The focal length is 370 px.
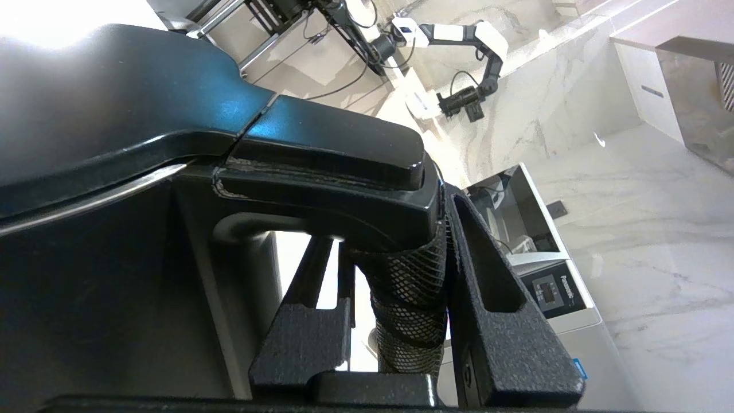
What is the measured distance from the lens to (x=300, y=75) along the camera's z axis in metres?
1.46

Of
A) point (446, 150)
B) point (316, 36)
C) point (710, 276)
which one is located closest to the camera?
point (710, 276)

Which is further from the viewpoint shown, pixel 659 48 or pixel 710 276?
pixel 659 48

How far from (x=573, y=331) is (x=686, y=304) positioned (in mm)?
522

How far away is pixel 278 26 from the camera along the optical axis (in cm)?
112.8

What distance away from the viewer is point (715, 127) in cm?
97.0

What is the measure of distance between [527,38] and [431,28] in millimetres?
861

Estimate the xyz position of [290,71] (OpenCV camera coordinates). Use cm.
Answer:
(-32.3, -54.8, 146.4)

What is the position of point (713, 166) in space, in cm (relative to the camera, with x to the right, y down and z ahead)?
(96.7, -12.5, 104.2)

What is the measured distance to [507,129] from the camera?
5.004 feet

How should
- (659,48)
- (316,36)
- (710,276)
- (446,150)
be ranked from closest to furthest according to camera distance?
(710,276) < (659,48) < (316,36) < (446,150)

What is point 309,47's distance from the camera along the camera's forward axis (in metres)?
1.39

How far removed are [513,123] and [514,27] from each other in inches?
26.08

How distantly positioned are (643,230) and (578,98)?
643 millimetres

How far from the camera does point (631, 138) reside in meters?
1.35

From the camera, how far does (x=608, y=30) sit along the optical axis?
128.5 cm

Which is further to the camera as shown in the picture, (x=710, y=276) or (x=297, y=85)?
(x=297, y=85)

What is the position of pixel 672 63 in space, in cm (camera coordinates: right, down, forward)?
(85.1, -41.5, 104.2)

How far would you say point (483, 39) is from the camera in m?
1.23

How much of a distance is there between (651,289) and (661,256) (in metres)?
0.11

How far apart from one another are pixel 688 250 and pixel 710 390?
352mm

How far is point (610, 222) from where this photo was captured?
1.08m

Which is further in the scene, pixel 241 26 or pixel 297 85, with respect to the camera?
pixel 297 85
